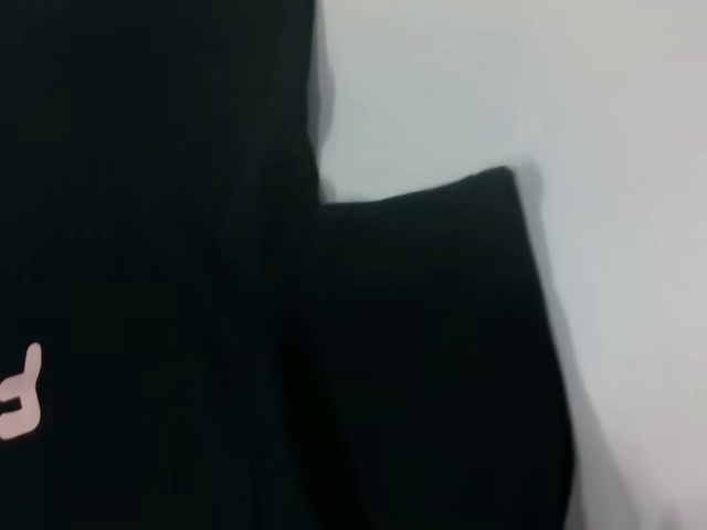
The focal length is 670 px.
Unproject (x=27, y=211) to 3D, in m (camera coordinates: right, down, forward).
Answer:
(-0.196, -0.033, 0.398)

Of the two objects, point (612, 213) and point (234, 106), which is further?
point (234, 106)

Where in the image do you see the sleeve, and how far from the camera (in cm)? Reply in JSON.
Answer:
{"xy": [442, 353], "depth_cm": 23.8}

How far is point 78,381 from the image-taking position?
1.094 ft

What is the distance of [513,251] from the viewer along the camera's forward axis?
0.234m

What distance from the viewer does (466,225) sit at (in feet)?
0.804

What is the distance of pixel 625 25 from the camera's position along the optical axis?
0.234 m

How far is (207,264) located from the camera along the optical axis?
1.017ft

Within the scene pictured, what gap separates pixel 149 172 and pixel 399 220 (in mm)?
156

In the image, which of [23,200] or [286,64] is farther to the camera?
[23,200]

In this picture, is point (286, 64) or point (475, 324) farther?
point (286, 64)

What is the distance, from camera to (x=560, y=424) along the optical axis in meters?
0.212

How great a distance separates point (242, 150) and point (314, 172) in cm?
4.8

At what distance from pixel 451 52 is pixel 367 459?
6.38 inches

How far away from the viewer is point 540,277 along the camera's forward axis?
227 millimetres

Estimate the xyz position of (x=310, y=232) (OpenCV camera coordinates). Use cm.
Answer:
(-2.1, -1.5, 28.2)

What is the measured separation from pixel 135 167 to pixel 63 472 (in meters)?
0.157

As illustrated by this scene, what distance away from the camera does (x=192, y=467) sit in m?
0.284
